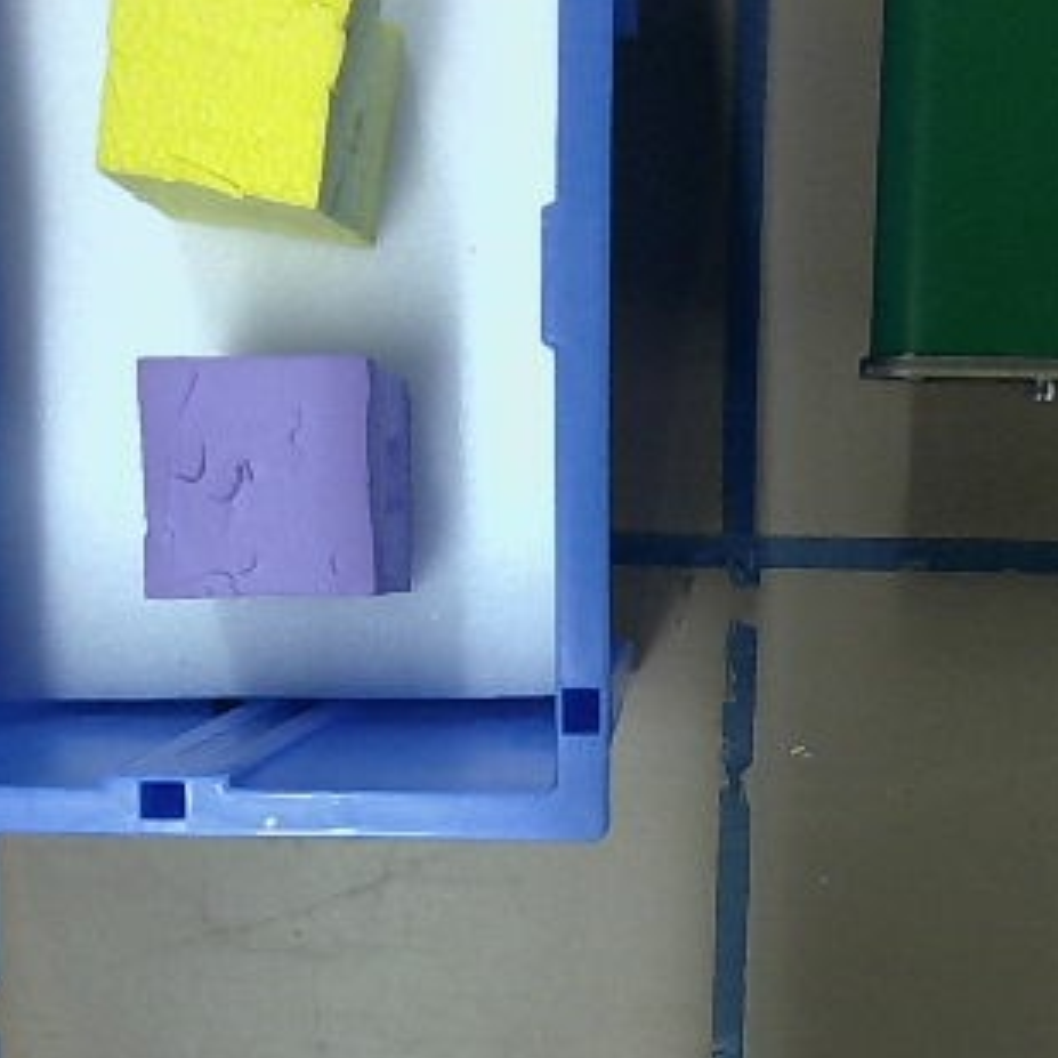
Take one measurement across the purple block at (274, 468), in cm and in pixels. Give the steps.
Physical size: about 5.9 cm
Opposite edges: (273, 358), (277, 597)
Size in the image = sqrt((277 - 273)^2 + (597 - 358)^2) = 239 px
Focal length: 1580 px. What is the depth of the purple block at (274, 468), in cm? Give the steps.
Distance from the camera = focal length * physical size / size in the image = 1580 * 5.9 / 239 = 39.0 cm
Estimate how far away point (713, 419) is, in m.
0.476
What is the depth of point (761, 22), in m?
0.461
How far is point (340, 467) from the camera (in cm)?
39.5
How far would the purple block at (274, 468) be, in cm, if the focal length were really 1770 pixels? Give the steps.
Distance from the camera = focal length * physical size / size in the image = 1770 * 5.9 / 239 = 43.7 cm
